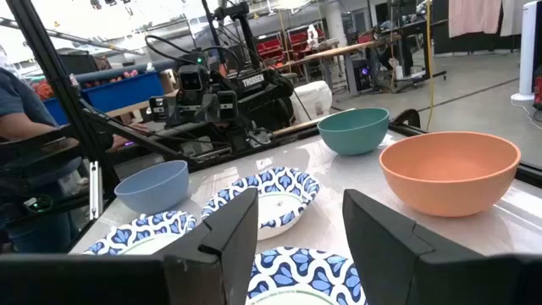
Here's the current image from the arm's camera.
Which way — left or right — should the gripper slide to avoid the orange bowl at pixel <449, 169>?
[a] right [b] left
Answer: [b]
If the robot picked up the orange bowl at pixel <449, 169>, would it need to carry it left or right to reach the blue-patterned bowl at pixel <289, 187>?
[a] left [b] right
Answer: [a]
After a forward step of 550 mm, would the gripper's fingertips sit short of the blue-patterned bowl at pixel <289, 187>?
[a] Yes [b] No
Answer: [b]
